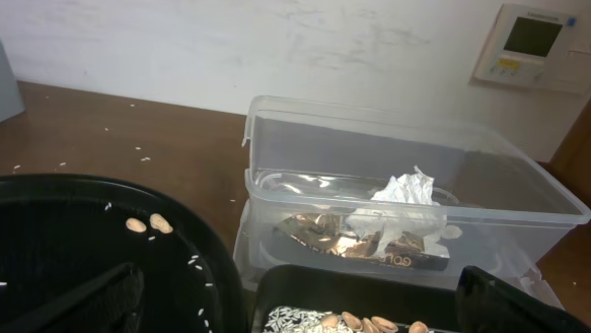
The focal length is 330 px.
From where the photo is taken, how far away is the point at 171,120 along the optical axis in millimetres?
555

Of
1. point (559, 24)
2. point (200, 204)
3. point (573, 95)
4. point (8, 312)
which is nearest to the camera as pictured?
point (8, 312)

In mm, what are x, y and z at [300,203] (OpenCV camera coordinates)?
(4, 30, 270)

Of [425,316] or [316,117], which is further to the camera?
[316,117]

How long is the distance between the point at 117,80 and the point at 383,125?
480 millimetres

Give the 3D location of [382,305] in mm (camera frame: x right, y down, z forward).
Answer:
(74, 118, 281)

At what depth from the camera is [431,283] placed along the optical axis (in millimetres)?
318

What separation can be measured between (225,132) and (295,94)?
151 mm

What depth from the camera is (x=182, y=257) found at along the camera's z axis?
1.008 ft

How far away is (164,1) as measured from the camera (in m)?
0.527

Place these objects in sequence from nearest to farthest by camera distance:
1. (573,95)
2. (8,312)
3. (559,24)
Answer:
(8,312)
(559,24)
(573,95)

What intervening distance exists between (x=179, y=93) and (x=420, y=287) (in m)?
0.516

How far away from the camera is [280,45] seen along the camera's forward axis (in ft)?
1.847

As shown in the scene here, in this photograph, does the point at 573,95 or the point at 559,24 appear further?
the point at 573,95

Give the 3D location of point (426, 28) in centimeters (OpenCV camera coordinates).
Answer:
(22.1, -23.2, 54.7)

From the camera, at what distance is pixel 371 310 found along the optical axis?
283 mm

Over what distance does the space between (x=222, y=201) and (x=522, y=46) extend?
565mm

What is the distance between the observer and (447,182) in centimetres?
48.2

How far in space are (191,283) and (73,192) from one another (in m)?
0.172

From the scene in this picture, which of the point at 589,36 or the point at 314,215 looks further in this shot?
the point at 589,36

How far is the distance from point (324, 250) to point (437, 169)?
244mm

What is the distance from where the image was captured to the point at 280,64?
58.0 cm

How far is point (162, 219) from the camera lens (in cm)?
33.8
